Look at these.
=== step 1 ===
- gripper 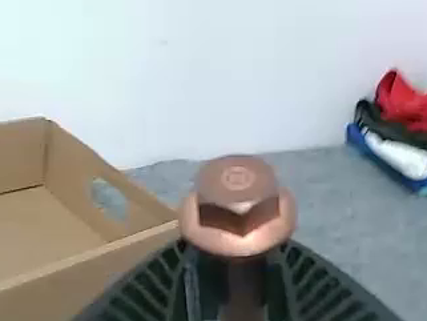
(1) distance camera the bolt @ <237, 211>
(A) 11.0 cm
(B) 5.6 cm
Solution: A
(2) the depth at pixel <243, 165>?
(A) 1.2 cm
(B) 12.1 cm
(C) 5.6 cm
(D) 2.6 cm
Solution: B
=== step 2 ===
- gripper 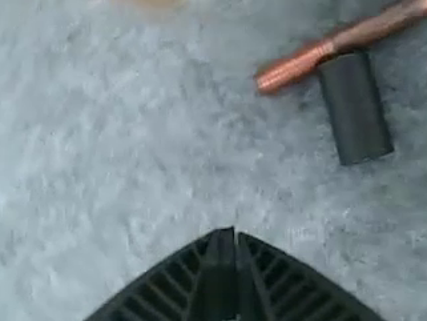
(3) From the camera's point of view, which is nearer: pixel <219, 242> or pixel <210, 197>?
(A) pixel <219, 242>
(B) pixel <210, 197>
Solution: A
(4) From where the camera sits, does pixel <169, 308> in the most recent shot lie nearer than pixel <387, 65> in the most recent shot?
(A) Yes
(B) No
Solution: A
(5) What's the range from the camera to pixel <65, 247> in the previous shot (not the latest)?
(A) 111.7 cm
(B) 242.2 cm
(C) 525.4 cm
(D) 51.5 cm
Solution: D
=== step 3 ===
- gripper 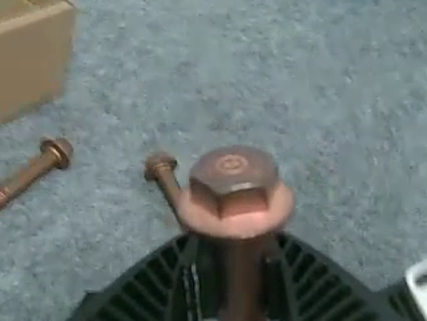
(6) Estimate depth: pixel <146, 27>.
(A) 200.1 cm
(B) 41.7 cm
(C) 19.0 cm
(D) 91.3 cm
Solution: B
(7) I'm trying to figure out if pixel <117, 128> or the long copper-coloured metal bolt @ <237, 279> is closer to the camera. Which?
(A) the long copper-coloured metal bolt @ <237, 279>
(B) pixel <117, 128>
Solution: A
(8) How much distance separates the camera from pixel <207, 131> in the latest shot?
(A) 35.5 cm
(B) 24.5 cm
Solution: A
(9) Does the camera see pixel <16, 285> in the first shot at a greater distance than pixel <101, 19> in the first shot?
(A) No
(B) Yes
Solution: A
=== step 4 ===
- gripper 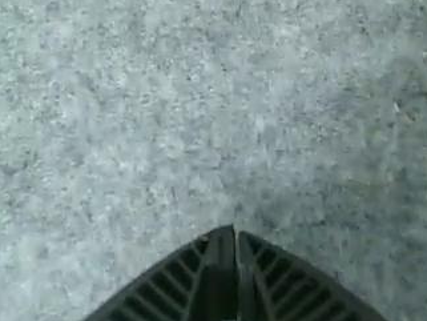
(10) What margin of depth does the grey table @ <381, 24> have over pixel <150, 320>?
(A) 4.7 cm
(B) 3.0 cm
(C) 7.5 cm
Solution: A
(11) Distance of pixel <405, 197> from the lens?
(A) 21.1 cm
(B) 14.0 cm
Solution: B
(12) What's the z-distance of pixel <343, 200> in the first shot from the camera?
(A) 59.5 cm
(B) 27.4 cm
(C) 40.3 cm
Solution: A
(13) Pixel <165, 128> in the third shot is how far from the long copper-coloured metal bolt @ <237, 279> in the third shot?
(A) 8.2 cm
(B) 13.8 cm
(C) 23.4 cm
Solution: C
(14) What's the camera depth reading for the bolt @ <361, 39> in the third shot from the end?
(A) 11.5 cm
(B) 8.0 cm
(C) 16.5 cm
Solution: C
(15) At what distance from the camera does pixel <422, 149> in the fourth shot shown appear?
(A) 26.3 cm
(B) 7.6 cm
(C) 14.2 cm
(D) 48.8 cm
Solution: C
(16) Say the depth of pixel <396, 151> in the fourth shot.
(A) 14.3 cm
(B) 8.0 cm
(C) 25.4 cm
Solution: A
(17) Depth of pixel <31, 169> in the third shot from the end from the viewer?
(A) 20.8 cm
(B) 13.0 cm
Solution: A
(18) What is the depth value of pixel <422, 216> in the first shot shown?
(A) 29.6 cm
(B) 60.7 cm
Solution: B
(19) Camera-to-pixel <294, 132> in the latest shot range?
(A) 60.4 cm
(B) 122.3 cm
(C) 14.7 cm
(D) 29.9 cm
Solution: C
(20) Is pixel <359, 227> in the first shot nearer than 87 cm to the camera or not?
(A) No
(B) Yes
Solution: B
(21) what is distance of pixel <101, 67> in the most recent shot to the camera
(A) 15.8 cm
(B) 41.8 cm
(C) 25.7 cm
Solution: A
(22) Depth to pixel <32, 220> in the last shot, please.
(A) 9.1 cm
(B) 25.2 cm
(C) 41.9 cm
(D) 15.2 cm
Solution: D
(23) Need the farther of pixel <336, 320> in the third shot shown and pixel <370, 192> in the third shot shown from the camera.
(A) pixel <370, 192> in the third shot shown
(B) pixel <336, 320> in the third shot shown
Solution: A
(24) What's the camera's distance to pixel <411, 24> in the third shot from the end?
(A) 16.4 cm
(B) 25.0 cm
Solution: A
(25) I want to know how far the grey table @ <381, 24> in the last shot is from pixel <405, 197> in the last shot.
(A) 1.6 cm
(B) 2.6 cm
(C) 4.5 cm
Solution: C
